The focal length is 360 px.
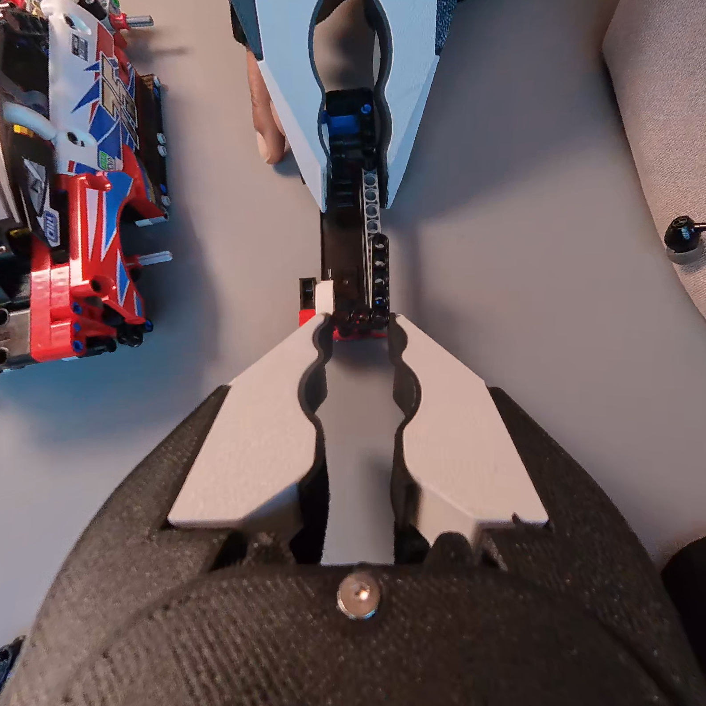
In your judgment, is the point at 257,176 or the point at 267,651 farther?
the point at 257,176

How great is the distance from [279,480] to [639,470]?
0.172m

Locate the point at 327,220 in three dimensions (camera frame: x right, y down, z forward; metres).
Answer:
(-0.013, -0.068, 0.181)

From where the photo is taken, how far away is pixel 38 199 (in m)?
0.142

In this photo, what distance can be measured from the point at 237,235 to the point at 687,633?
26.7 centimetres

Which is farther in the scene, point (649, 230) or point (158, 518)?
point (649, 230)

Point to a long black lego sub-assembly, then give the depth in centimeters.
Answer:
[353, 257], 17.4 centimeters

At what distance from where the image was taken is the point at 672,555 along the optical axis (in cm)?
15.2

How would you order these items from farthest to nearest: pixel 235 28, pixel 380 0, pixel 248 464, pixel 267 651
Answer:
1. pixel 235 28
2. pixel 380 0
3. pixel 248 464
4. pixel 267 651

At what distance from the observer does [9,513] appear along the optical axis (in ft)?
0.585

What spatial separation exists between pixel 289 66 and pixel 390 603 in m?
0.177

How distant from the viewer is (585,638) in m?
0.046

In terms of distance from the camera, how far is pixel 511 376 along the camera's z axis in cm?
17.1

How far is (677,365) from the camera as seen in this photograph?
0.543ft

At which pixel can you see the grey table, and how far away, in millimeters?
(512, 248), 183 millimeters

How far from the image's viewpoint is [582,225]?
0.182 metres

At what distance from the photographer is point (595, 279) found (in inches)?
6.94

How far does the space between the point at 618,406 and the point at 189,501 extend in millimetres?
183

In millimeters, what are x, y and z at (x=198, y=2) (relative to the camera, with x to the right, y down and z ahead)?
(-97, -222, 227)
